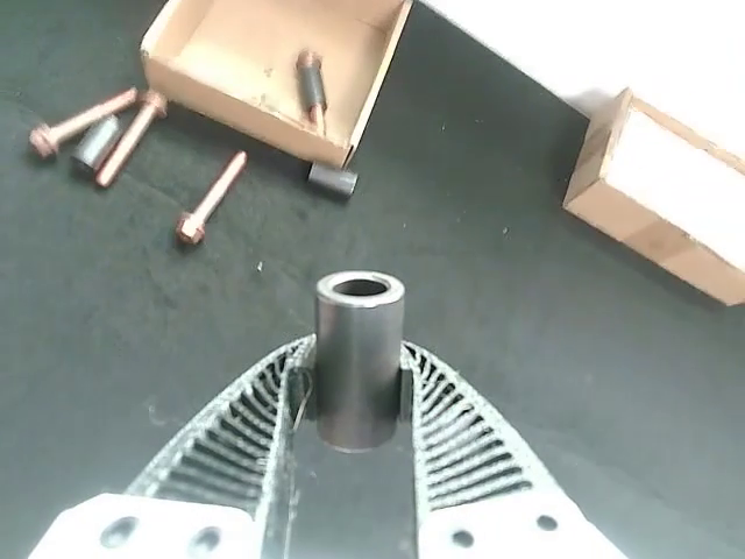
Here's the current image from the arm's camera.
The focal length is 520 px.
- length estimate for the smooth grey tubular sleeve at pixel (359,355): 0.04 metres
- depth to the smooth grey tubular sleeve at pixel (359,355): 0.12 metres
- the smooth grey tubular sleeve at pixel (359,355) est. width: 0.02 metres
